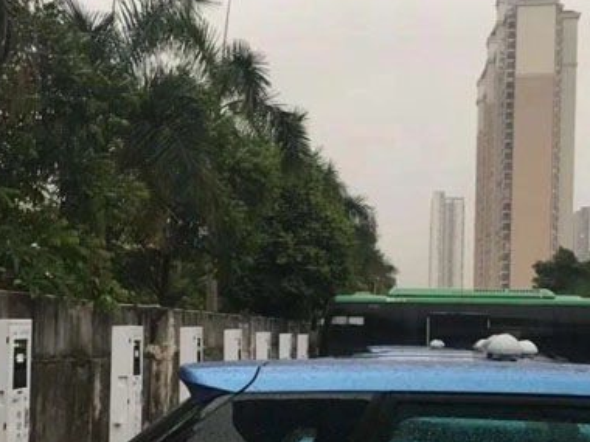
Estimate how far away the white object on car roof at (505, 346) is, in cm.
305.3
